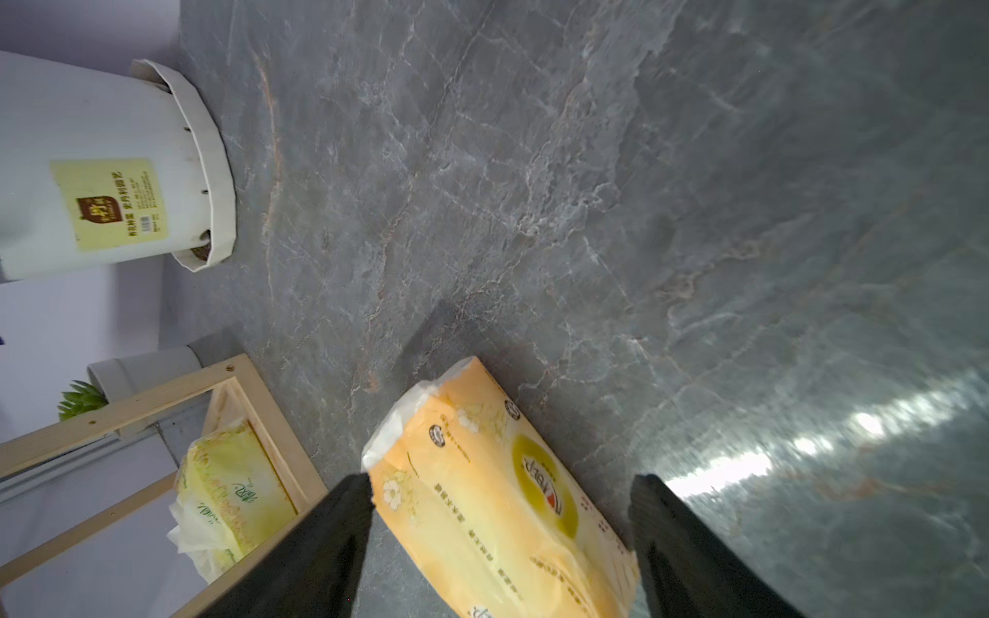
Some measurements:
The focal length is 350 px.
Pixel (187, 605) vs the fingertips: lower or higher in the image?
lower
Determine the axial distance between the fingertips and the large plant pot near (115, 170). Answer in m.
0.192m
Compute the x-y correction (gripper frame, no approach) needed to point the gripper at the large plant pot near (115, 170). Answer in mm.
272mm to the left, 55mm up
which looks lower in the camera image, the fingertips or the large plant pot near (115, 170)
the fingertips
